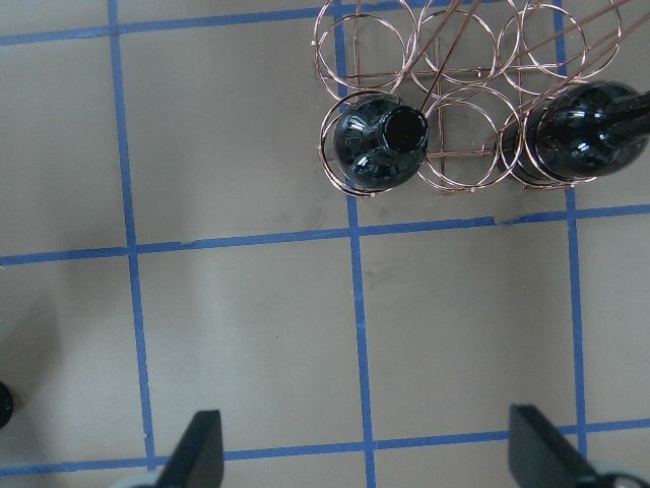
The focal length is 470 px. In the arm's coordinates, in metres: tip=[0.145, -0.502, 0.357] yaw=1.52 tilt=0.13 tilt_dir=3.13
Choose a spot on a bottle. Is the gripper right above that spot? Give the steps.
Bottle: at (380, 132)
Where the gripper would land: (341, 302)
Offset right in the image ~ 0.019 m
Offset up in the image ~ 0.121 m
Image right, in the arm's axes = (cos(yaw), sin(yaw)) = (cos(1.52), sin(1.52)) = (0.051, 0.999)
Image up, in the arm's axes = (-sin(yaw), cos(yaw)) = (-0.999, 0.051)
Move = offset right * image right + offset up * image up = 0.019 * (0.051, 0.999) + 0.121 * (-0.999, 0.051) = (-0.120, 0.025) m
New position = tip + move = (0.145, -0.502) + (-0.120, 0.025) = (0.025, -0.477) m
Distance to move = sqrt((-0.120)**2 + 0.025**2) = 0.123 m
Lined up (within 0.02 m)? 0.123 >= 0.02, so no
